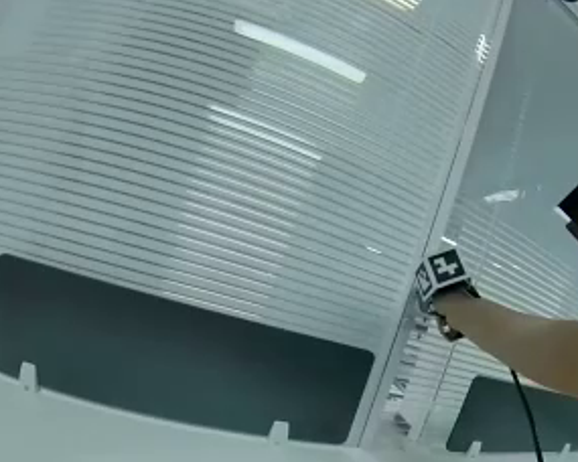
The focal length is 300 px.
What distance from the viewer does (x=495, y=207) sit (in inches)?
26.73

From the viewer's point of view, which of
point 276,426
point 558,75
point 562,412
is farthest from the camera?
point 558,75

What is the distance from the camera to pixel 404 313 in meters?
0.62

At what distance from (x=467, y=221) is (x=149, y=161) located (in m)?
0.69

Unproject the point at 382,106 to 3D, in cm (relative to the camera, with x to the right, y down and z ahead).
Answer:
(18.9, -28.2, 66.8)

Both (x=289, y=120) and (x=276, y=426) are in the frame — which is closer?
(x=276, y=426)

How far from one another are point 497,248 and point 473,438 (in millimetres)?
536

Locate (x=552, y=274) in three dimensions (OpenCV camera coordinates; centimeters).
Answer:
(75.7, 7.8, 68.1)

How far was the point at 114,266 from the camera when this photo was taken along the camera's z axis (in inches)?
22.75

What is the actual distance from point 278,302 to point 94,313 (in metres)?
0.35

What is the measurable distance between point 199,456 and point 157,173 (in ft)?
1.69

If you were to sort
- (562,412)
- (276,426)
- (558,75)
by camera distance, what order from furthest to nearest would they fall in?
(558,75), (562,412), (276,426)

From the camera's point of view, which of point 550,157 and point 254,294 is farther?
point 550,157

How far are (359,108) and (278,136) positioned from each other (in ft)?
0.60

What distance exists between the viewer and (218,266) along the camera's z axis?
597mm

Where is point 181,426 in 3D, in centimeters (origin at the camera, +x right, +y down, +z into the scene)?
(-23.4, 36.2, 52.8)

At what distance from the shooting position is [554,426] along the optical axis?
0.61m

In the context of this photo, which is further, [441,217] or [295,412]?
[441,217]

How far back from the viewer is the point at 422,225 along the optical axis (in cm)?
65.1

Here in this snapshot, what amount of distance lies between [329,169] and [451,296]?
0.35 meters

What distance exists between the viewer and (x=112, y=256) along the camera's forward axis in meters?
0.58

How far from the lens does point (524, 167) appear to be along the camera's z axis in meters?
0.70

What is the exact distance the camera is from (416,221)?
650mm
